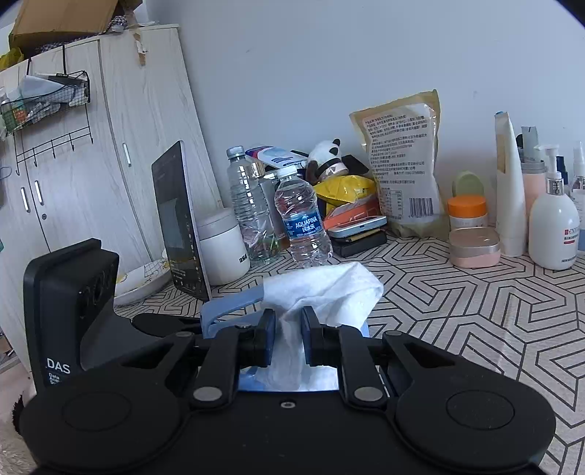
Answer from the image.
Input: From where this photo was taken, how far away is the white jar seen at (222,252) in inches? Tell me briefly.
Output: It's roughly 17.0 inches from the lens.
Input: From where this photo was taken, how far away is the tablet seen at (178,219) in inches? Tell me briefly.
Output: It's roughly 15.8 inches from the lens.
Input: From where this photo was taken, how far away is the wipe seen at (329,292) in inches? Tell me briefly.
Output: It's roughly 5.6 inches from the lens.
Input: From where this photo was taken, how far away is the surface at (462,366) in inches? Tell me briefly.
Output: It's roughly 2.4 inches from the lens.
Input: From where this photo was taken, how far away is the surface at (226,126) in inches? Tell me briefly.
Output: It's roughly 34.9 inches from the lens.
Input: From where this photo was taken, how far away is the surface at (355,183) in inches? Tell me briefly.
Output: It's roughly 17.9 inches from the lens.
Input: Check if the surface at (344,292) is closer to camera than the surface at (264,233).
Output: Yes
